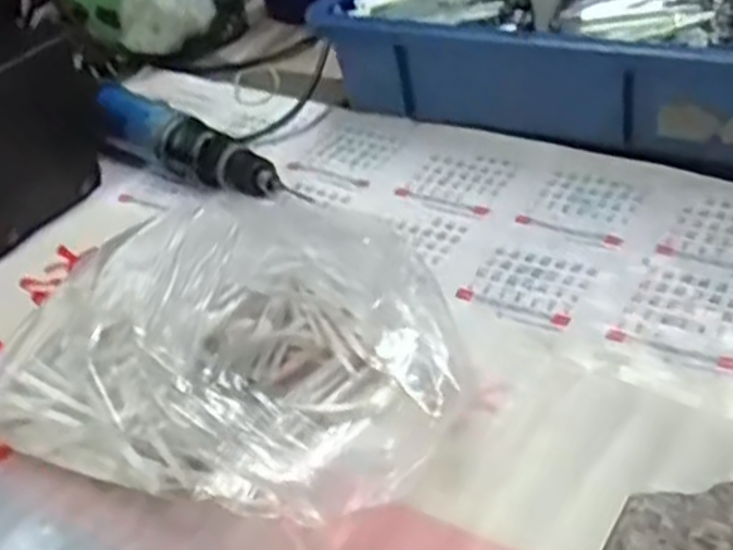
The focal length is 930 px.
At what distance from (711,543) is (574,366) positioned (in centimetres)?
12.5

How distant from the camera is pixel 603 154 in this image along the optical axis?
1.830 feet

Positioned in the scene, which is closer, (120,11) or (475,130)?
(475,130)

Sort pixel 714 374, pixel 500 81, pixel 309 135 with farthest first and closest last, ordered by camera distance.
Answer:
pixel 309 135, pixel 500 81, pixel 714 374

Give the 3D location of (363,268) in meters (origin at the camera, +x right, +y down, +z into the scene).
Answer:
(-0.001, -0.003, 0.440)

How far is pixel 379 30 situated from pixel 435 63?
0.041 meters

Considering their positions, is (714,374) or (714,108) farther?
(714,108)

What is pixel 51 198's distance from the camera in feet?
1.985

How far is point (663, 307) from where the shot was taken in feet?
1.478

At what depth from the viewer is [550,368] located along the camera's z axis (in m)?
0.425

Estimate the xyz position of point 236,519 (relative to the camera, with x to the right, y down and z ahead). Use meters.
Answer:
(-0.053, 0.100, 0.385)

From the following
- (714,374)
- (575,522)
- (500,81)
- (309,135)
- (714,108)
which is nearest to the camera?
(575,522)

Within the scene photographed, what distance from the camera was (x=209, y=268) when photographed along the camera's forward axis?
398 mm

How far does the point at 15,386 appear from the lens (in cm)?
42.5

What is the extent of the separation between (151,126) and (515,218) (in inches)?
9.64

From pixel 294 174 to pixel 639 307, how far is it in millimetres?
251

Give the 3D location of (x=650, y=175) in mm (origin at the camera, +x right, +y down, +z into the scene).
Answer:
(168, -59, 541)

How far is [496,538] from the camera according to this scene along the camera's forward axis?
36.6cm

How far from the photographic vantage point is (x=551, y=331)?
44.9cm

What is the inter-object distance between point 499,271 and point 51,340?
22.6 centimetres

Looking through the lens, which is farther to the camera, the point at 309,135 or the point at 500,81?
the point at 309,135

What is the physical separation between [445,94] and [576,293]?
18.9 centimetres

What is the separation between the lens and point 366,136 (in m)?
0.628
